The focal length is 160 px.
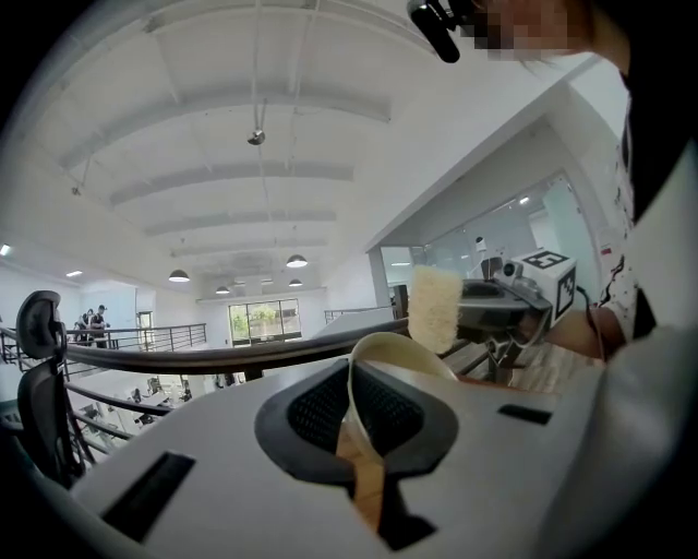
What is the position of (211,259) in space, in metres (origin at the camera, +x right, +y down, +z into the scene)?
(-4.949, -0.746, 4.981)

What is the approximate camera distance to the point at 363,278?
4001 millimetres

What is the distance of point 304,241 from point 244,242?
203.2cm

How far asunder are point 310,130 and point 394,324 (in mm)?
3019

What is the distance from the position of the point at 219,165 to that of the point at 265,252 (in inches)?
141.44

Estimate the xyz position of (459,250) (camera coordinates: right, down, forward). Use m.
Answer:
(2.537, -0.659, 3.270)

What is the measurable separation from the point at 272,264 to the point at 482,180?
23.062ft

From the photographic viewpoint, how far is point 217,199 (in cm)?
295.6

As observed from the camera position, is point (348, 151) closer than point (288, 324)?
Yes

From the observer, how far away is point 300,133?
207.7cm

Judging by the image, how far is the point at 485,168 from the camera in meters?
2.07

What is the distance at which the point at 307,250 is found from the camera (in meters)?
5.93

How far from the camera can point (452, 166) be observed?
1.23 metres

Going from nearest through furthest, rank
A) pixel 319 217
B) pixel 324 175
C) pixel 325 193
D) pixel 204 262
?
pixel 324 175 < pixel 325 193 < pixel 319 217 < pixel 204 262

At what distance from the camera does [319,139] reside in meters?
2.25

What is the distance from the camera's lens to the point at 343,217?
13.967 feet

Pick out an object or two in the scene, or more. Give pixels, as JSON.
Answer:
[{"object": "cream band", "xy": [383, 354]}]

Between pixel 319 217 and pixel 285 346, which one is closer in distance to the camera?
pixel 285 346
